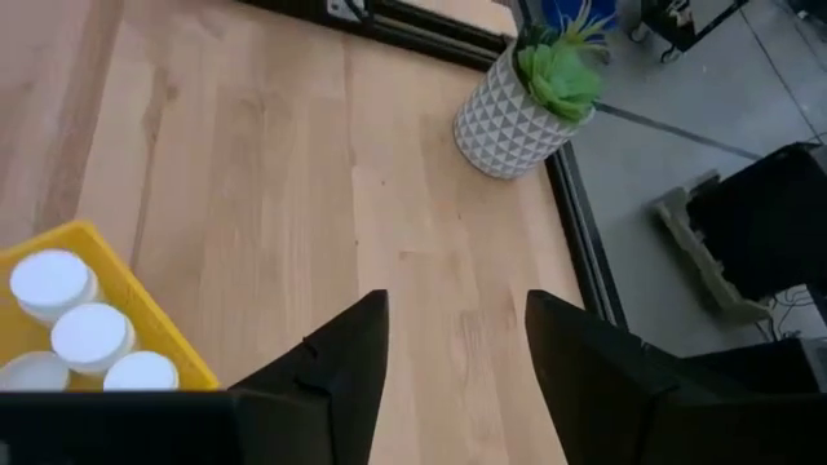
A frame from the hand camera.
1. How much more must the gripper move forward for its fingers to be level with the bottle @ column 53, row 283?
about 122 millimeters
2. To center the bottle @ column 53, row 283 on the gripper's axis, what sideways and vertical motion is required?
225 millimeters to the left and 56 millimeters down
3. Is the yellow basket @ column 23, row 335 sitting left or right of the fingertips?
left
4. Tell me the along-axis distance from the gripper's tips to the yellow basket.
about 141 millimeters
